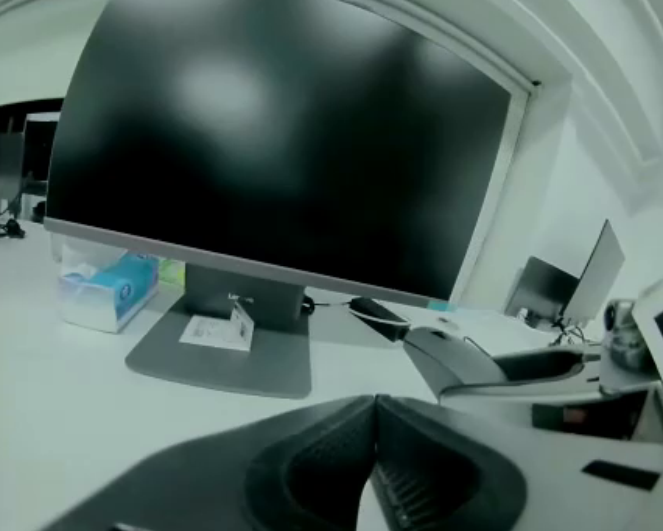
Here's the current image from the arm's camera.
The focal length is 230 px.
[request] depth of the spot at (509,298)
(in millimetres) Reply in plain English.
[reply] Roughly 688 millimeters from the viewpoint.
[request] Could you tell me how far apart the spot at (509,298) and the spot at (424,142) really are in millimetres? Reply in plain English.
[reply] About 746 millimeters apart.
[request] Estimate how far from the lens the spot at (517,334) is. (in millimetres) Reply in plain English.
[reply] 576 millimeters, roughly.
[request] Checking: how far is the spot at (195,385) from the spot at (436,156) in millimetres? Reply in plain English.
[reply] Straight line: 360 millimeters.
[request] Is the spot at (378,355) located more distant from the camera compared to the spot at (424,142)? Write 1 for yes and 0 for no.
[reply] 1
[request] What's the distance from my viewpoint to the spot at (436,156) in millimetres? Reply in plain English.
[reply] 236 millimeters.
[request] What is the depth value of the spot at (195,385) in millimetres? Reply in plain English.
[reply] Roughly 218 millimeters from the viewpoint.
[request] What depth does the camera see the spot at (463,366) at in millimetres? Reply in plain English.
[reply] 138 millimeters, roughly.
